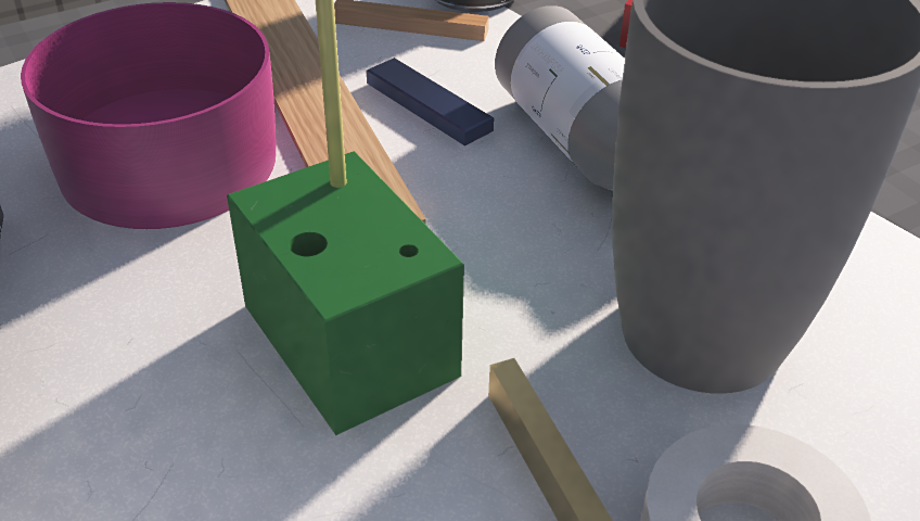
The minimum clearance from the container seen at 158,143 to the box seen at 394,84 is 5.3 centimeters.
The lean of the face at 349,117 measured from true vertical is 90°.
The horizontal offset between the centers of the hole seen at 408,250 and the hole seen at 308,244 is 3.0 centimeters.
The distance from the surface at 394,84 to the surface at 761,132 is 22.4 centimeters.
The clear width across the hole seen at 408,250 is 0.6 centimeters.
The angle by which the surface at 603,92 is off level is 26°.
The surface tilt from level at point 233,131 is 89°.
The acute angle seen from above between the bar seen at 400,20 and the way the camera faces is 79°.
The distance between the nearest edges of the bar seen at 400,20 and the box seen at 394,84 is 3.7 centimeters.
